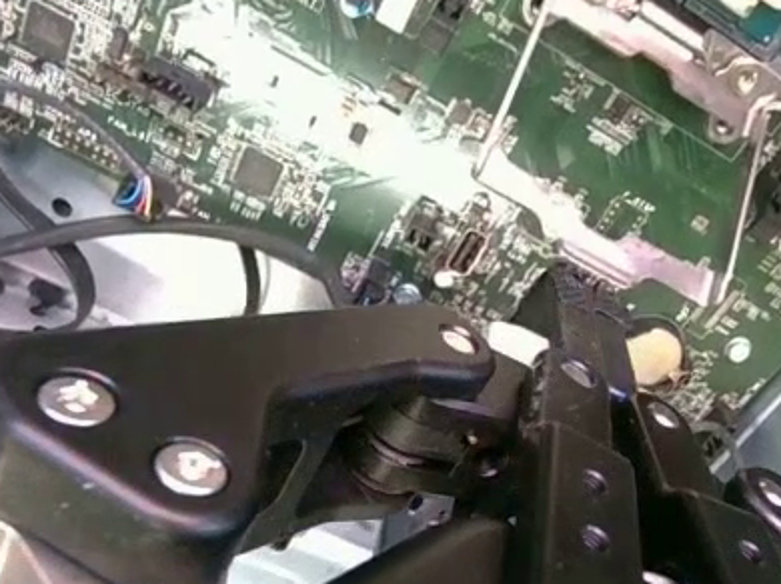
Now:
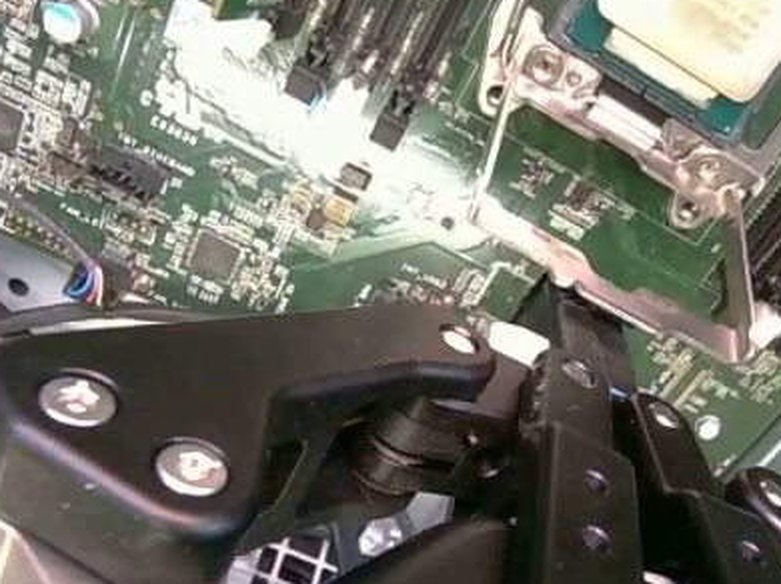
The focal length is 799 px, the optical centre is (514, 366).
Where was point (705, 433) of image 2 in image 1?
[736, 355]
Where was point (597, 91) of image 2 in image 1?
[640, 0]
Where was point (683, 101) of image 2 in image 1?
[724, 9]
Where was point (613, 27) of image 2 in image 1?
out of view
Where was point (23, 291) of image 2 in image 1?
[66, 211]
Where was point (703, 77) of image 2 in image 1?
out of view
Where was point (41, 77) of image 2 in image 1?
out of view
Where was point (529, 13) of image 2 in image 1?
out of view
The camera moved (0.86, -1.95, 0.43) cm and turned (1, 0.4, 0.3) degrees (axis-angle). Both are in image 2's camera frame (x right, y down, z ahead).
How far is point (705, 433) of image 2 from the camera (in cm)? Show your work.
Same point in image 1: (736, 355)
Lens distortion: small
Corrected for the turn = (736, 355) rotated by (-1, -0.4, -0.3) degrees = (730, 368)
Disparity in y = 368 - 433 = -65 px
Pixels from centre = 368 - 366 = 2 px
Depth = (focal length * move down - pixels from centre * move ahead) / disparity = (799 * (-1.95) - 2 * 0.43) / (-65) = (-1558.05 - 0.86) / (-65) = -1558.91 / (-65) = 24.0 cm
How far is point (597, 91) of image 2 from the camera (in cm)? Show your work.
Same point in image 1: (640, 0)
Lens distortion: small
Corrected for the turn = (640, 0) rotated by (-1, -0.4, -0.3) degrees = (631, 16)
Disparity in y = 16 - 91 = -75 px
Pixels from centre = 16 - 366 = -350 px
Depth = (focal length * move down - pixels from centre * move ahead) / disparity = (799 * (-1.95) - (-350) * 0.43) / (-75) = (-1558.05 - (-150.5)) / (-75) = -1407.55 / (-75) = 18.8 cm
